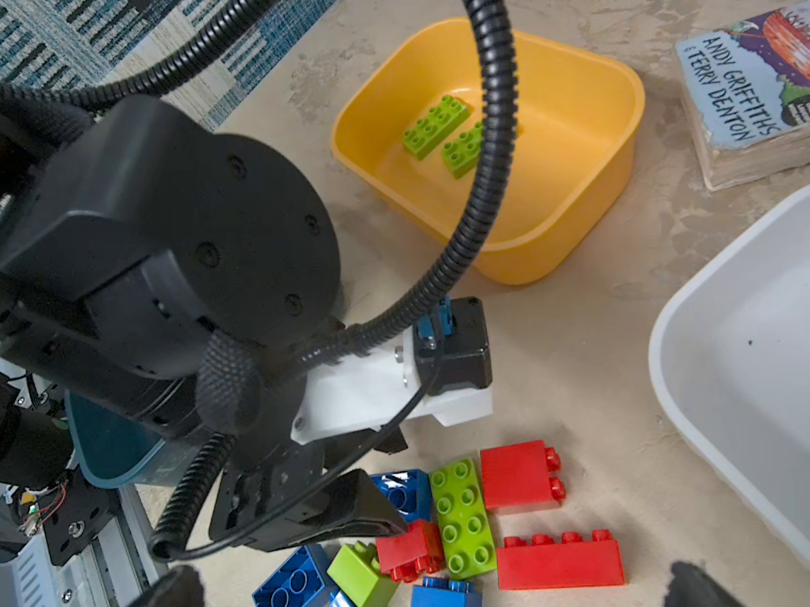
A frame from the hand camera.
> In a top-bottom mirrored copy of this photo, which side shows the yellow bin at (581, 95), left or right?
Right.
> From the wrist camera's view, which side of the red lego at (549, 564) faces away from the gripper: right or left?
Right.
